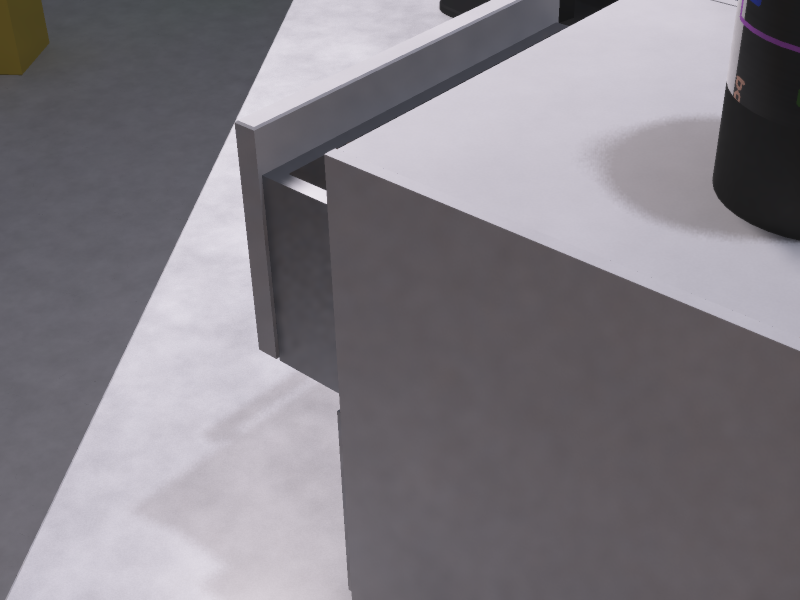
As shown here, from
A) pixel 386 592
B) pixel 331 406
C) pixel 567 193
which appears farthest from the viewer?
pixel 331 406

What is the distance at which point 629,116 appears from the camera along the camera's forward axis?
492 millimetres

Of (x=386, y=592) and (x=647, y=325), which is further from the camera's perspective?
(x=386, y=592)

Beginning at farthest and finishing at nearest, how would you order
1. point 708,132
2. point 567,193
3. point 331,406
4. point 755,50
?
point 331,406, point 708,132, point 567,193, point 755,50

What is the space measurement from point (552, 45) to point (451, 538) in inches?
8.89

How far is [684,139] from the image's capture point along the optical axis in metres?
0.474

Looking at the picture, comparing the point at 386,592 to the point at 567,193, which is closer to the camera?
the point at 567,193

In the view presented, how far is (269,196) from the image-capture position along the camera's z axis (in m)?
0.525

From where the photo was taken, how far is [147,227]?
2.579 m

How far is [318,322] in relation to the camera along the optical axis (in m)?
0.543

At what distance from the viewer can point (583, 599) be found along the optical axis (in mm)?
486

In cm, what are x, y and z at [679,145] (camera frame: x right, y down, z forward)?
(10.8, -6.0, 47.0)

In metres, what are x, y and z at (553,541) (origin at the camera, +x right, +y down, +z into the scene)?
(0.061, 0.096, 0.482)

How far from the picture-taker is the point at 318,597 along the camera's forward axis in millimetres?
637

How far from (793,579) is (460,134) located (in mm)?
206

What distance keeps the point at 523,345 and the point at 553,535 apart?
87 millimetres

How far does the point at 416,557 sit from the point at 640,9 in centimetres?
28.1

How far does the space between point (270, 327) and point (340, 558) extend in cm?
15.9

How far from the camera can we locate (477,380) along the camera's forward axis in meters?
0.469

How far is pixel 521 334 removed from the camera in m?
0.440

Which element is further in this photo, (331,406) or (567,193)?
(331,406)

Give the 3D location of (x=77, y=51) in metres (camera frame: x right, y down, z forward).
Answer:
(-0.892, -0.687, 3.358)

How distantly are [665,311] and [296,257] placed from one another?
7.66 inches
